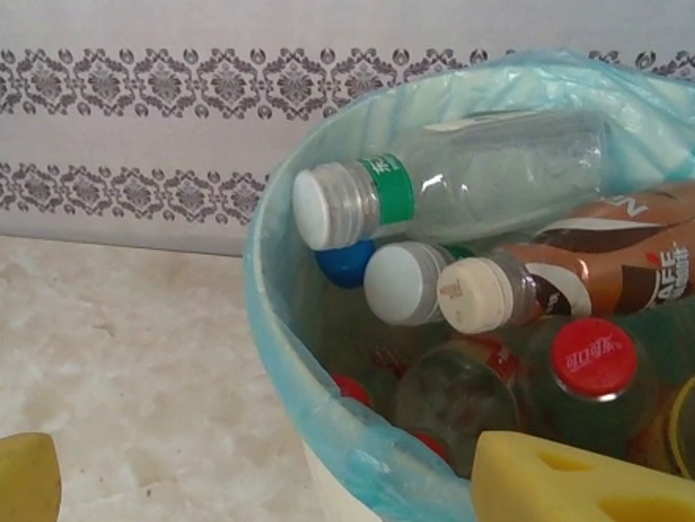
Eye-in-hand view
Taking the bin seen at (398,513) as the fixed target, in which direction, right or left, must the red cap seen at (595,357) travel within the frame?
Left.
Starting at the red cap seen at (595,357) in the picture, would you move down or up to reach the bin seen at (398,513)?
Down.
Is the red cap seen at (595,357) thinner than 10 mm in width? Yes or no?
No.
